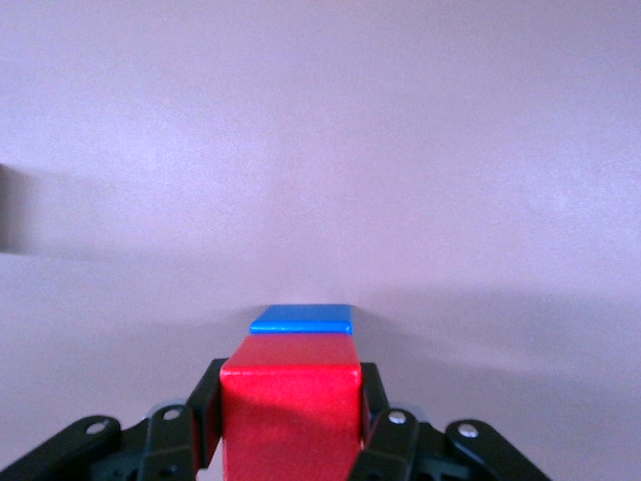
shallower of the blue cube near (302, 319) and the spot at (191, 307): blue cube near (302, 319)
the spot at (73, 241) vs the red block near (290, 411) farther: spot at (73, 241)
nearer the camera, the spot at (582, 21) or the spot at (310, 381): spot at (310, 381)
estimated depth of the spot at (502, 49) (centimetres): 22.3
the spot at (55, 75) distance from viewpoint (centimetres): 24.1
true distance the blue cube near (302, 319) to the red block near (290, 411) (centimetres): 6.3
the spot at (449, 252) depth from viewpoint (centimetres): 22.9
